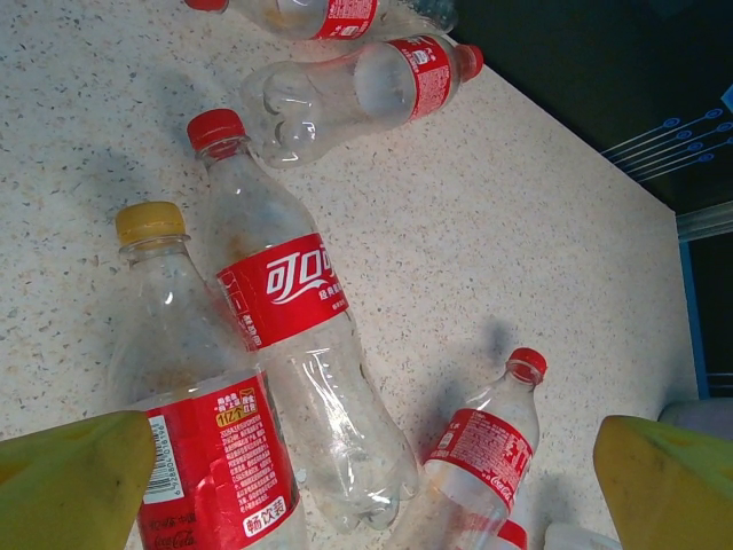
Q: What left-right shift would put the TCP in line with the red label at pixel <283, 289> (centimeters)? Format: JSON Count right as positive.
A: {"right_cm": -4.6}
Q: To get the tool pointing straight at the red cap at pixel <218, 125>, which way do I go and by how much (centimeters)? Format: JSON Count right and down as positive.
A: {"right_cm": -8.5, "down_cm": -3.5}
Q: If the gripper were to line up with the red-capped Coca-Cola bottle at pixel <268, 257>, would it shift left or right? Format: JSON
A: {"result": "left"}
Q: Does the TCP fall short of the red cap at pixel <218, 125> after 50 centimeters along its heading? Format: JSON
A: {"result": false}
